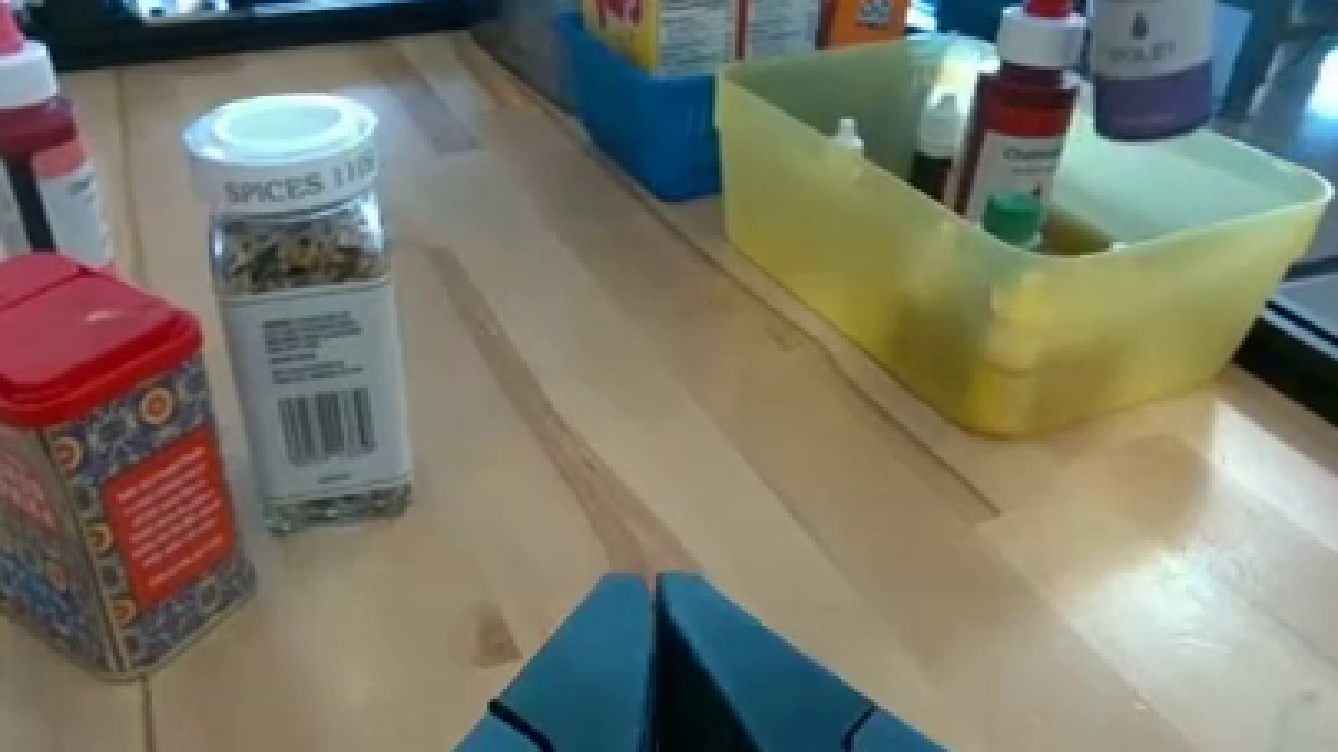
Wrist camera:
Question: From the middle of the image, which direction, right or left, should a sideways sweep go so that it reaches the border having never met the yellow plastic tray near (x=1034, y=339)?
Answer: Left

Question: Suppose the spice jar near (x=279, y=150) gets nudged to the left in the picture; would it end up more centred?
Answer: No

